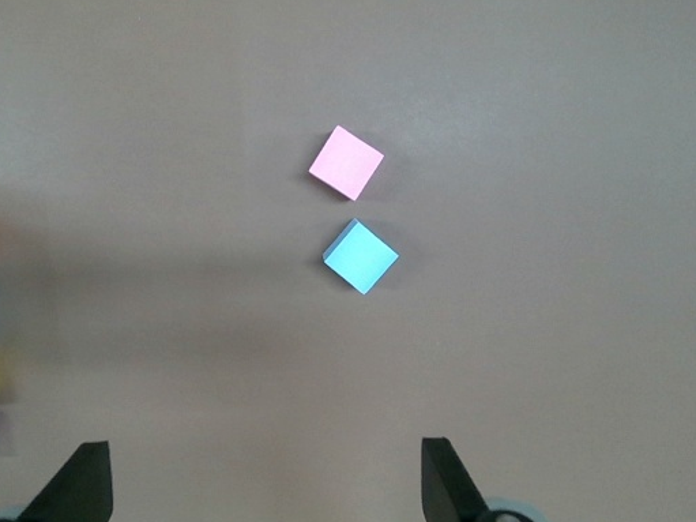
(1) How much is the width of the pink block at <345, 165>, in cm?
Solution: 6.0
